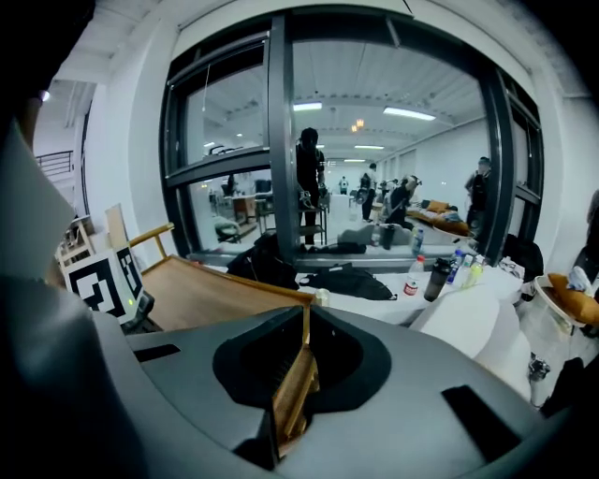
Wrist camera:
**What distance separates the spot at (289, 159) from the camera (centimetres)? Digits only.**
64.4

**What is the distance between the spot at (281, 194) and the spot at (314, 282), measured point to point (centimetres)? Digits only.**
48.3

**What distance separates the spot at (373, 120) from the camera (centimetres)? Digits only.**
293.6

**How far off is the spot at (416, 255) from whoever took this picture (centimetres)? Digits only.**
87.7

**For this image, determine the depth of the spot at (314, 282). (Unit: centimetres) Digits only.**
73.3

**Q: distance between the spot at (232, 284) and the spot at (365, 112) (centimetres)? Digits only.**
437.6

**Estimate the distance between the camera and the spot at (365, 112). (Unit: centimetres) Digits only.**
269.8

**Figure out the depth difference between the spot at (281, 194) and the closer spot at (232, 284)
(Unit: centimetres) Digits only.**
33.1

